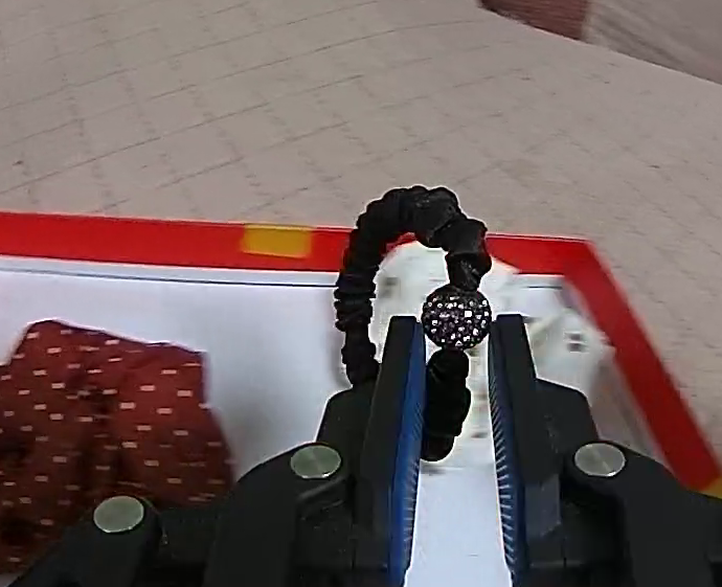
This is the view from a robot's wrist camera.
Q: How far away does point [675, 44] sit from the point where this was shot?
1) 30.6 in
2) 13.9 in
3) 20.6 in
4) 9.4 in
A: 3)
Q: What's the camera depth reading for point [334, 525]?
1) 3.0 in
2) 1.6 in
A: 1)
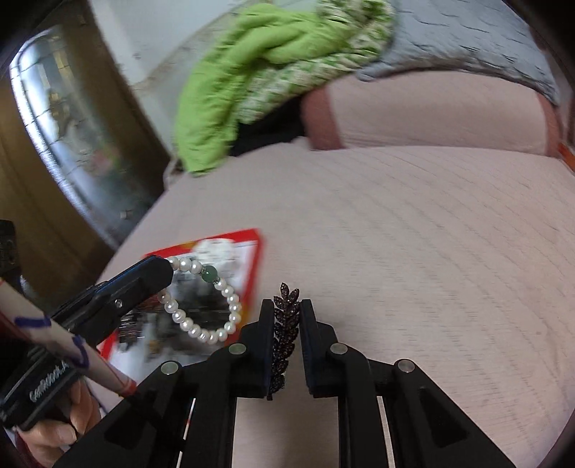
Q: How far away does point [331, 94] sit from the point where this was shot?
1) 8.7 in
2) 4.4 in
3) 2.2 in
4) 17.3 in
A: 4)
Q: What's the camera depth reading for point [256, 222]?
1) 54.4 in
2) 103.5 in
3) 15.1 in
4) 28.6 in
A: 3)
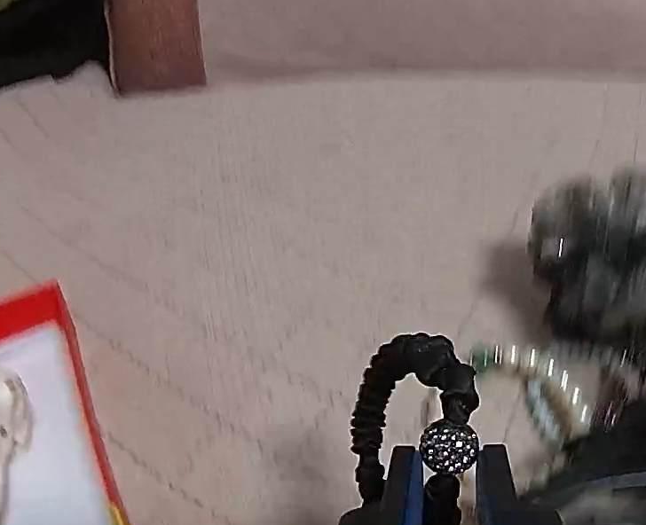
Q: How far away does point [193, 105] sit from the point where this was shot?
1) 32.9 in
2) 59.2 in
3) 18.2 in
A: 3)
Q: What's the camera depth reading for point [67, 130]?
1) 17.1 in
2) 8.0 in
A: 1)
